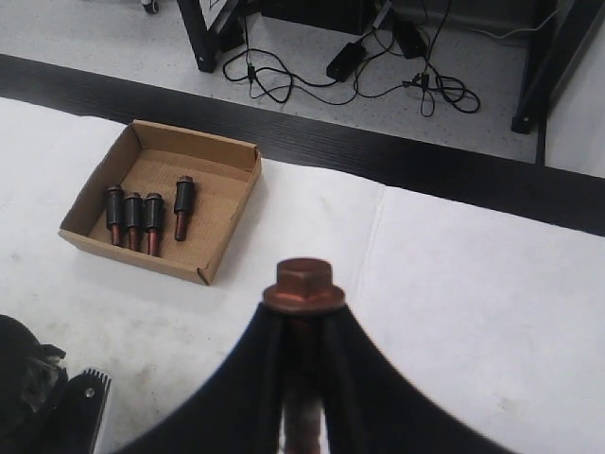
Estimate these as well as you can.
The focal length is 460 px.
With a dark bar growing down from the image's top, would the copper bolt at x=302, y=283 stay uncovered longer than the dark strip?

yes

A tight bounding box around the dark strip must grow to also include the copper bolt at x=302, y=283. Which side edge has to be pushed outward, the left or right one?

left

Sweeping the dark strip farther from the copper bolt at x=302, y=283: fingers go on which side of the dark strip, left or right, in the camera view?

left

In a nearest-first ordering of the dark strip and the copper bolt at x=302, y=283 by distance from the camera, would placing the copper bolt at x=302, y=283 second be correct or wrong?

wrong

